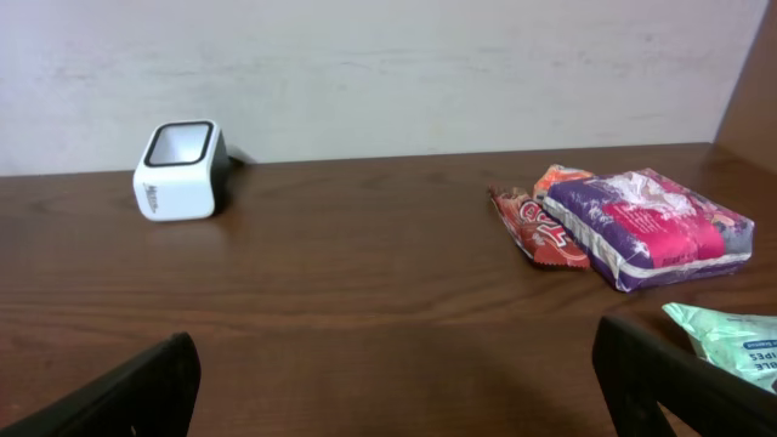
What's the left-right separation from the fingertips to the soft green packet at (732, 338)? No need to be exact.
0.22 m to the right
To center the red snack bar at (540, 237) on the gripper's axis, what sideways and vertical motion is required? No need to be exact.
0.14 m to the right, 0.10 m down
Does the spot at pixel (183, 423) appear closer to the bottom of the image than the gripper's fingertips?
yes
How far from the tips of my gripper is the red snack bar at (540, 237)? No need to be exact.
approx. 0.31 m
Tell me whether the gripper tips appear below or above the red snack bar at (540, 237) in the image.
below
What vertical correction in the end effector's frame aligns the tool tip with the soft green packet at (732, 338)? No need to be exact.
0.10 m down
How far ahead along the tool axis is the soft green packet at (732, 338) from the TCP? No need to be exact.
approx. 0.13 m
